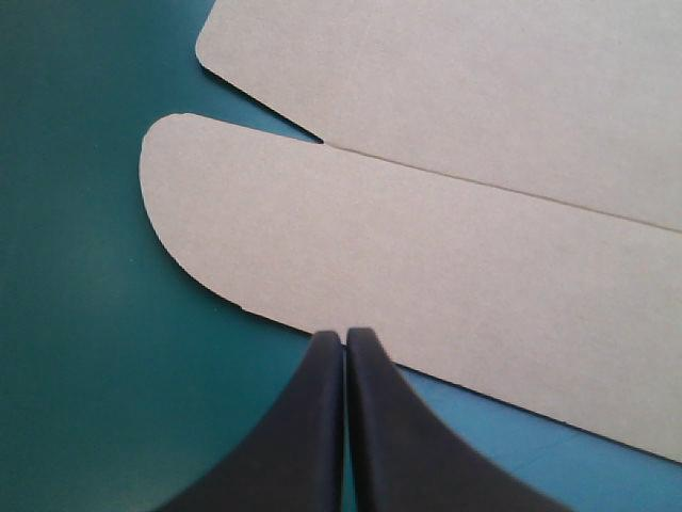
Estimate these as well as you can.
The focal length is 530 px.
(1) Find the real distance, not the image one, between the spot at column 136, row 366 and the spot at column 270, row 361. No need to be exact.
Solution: My estimate is 0.06 meters.
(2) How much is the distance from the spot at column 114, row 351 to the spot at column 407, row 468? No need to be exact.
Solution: About 0.21 meters apart.
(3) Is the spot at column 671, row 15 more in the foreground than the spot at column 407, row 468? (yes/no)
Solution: no
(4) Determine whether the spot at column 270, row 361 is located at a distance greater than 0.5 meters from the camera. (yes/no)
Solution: no
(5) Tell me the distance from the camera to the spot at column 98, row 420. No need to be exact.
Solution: Depth: 0.23 meters.
